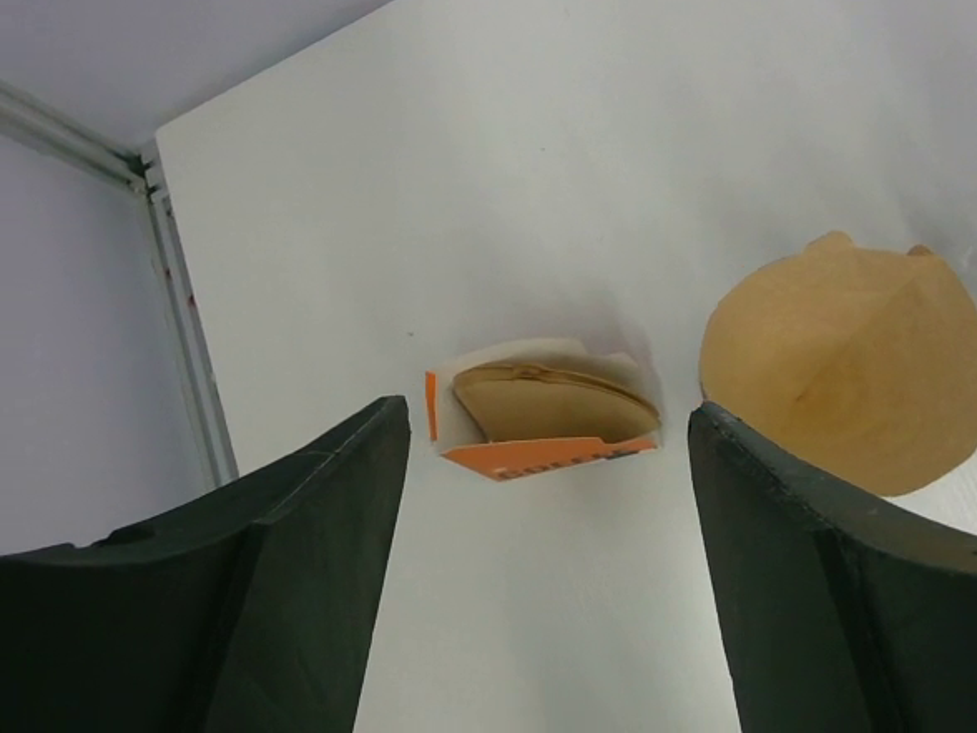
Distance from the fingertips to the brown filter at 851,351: 19.8 centimeters.
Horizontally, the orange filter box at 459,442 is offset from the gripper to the left.
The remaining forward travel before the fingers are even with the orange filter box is 13.2 centimeters.
